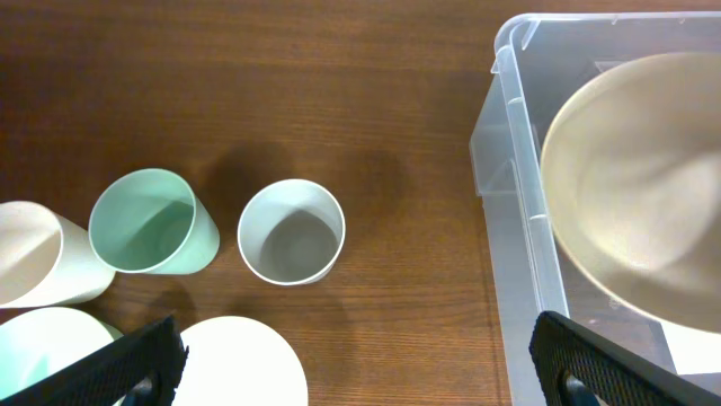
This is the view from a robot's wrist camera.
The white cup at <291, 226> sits 0.259 m from the gripper's fingertips.
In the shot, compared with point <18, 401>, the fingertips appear higher.
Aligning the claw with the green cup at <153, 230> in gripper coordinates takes 0.187 m left and 0.093 m down.
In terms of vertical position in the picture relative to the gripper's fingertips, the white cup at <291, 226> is further up.
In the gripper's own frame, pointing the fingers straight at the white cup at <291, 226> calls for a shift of 0.067 m left and 0.098 m down.
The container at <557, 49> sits 0.290 m from the gripper's fingertips.
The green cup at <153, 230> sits 0.297 m from the gripper's fingertips.
